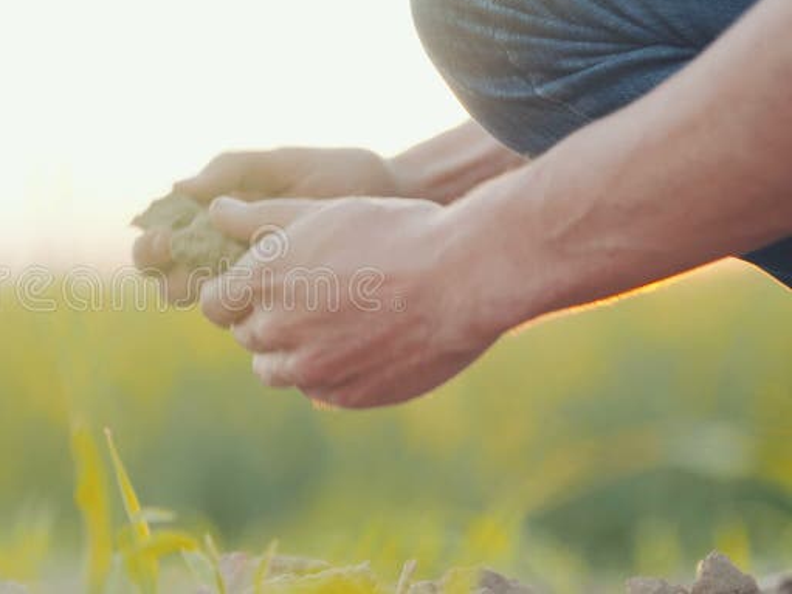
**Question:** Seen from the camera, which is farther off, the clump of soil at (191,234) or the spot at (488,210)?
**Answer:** the clump of soil at (191,234)

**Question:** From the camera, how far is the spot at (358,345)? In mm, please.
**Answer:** 931 mm

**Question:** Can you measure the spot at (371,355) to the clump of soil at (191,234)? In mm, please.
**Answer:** 189 mm

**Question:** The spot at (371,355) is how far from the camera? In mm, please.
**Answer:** 927 mm

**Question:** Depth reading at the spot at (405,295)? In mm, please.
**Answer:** 894 mm

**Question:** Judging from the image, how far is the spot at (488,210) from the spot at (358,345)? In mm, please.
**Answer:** 105 mm

